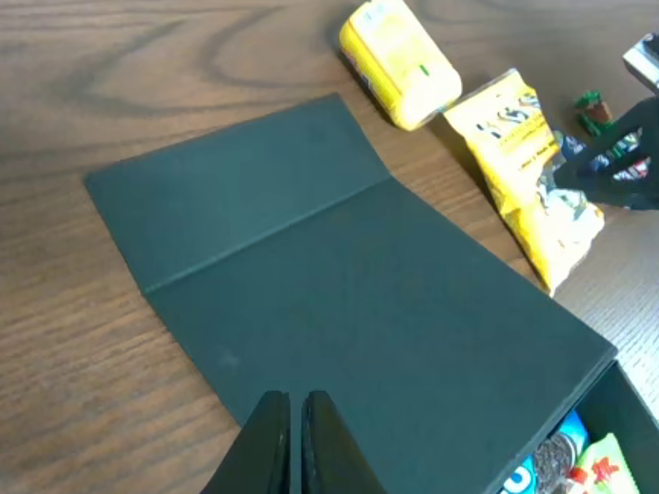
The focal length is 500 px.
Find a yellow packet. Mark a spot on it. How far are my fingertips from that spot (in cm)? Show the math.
Where the fingertips would meet: at (288, 415), depth ≈ 9.5 cm
Yellow packet: at (554, 222), depth ≈ 39.0 cm
Ahead = object depth - fingertip depth = 39.0 - 9.5 = 29.5 cm
Right of the fingertips ≈ 20.8 cm
Down from the fingertips ≈ -4.8 cm
Total distance = √(ahead² + right² + down²) = √(29.5² + 20.8² + (-4.8)²) = 36.4 cm
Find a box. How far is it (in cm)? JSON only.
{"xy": [317, 285], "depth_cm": 28.4}
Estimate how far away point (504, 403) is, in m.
0.243
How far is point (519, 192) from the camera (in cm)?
38.5
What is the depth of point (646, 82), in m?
0.366
